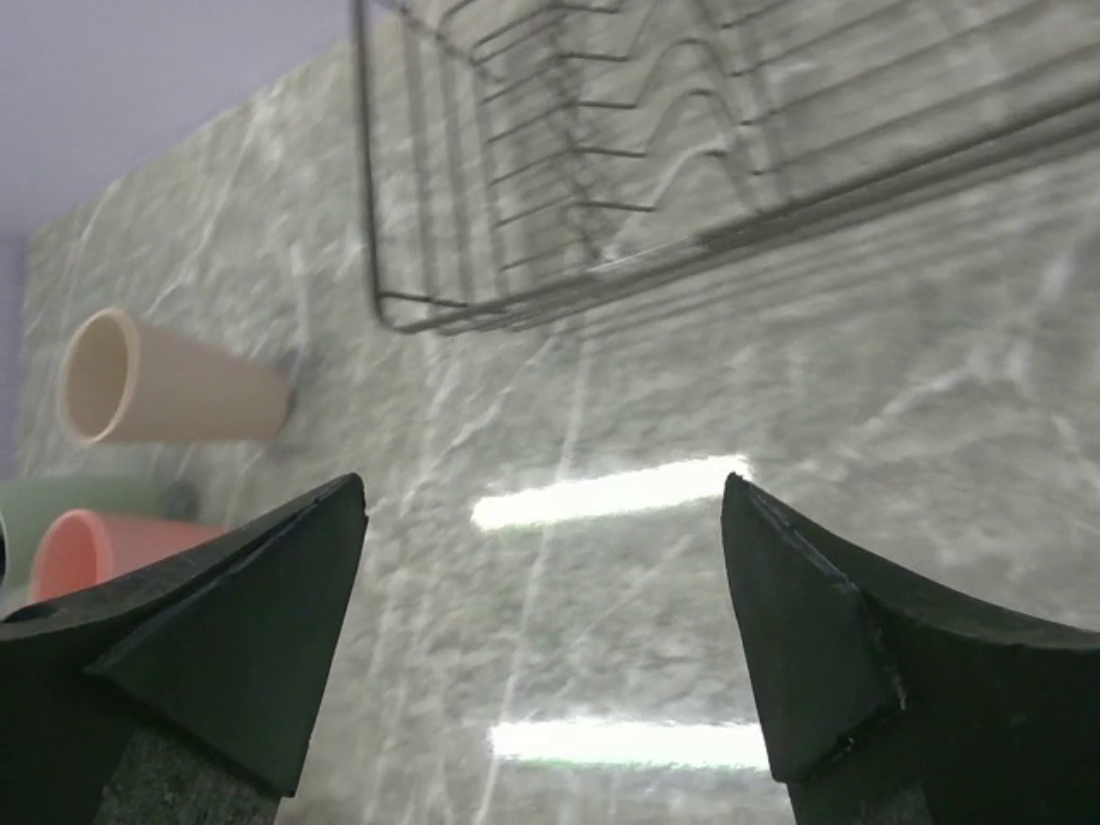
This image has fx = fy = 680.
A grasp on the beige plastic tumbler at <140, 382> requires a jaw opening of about 0.072 meters.
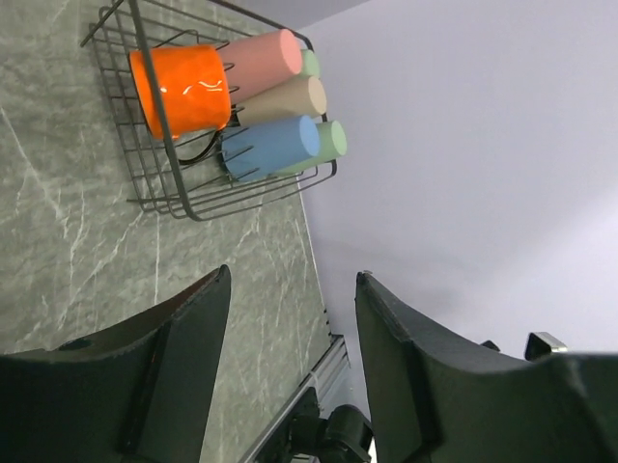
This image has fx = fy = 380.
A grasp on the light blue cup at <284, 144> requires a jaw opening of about 0.070 meters.
